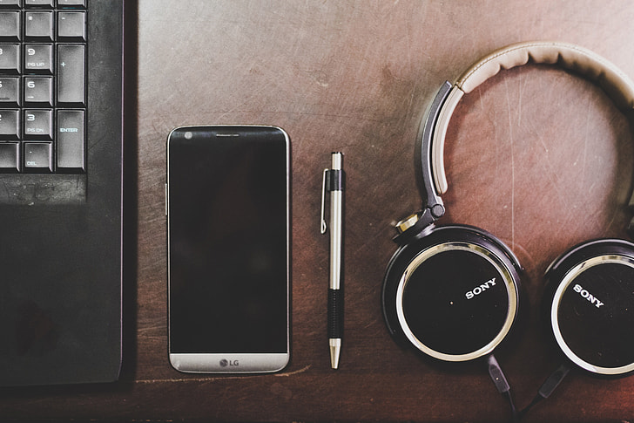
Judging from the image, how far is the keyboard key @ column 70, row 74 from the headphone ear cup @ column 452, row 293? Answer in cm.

25.4 centimetres

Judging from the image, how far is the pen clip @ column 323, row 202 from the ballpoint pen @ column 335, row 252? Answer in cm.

3.1 centimetres

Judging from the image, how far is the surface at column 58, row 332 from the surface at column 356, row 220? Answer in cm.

18.8 centimetres

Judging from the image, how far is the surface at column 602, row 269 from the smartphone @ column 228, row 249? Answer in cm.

22.0 centimetres

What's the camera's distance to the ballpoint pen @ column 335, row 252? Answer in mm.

348 millimetres

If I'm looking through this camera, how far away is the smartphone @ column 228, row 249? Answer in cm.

35.0 centimetres

